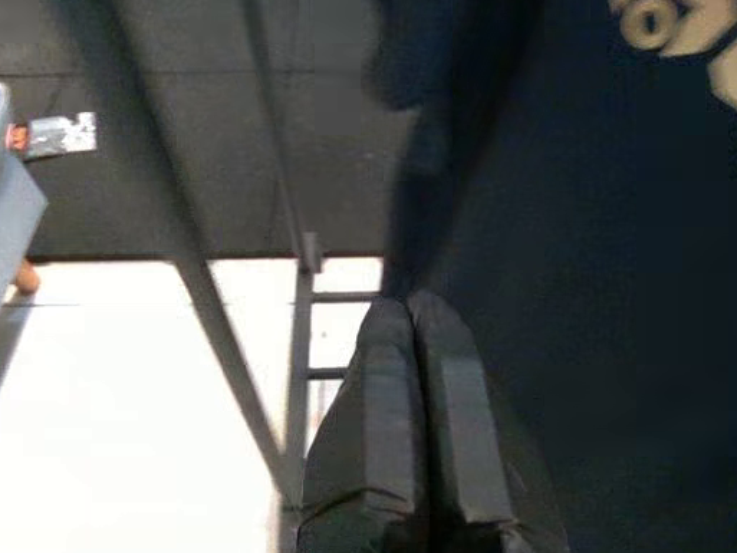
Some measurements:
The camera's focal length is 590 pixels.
The camera is separated from the surface at column 290, row 277 by 91.7 centimeters.
The difference in camera distance, the surface at column 62, row 306 minus the surface at column 355, row 402, is 81.9 centimeters.
As the crow flies, the surface at column 322, row 537 to the surface at column 62, row 306 is 94.8 centimeters.
The depth at the surface at column 322, row 537 is 6.5 centimeters.
Seen from the camera, the surface at column 99, row 273 lies further off than the surface at column 645, row 26 by about 70.9 centimeters.
From where the picture was taken, the surface at column 500, row 428 is about 6.9 centimeters away.
Between the surface at column 355, row 402 and the surface at column 290, row 277, the distance is 85.1 centimeters.
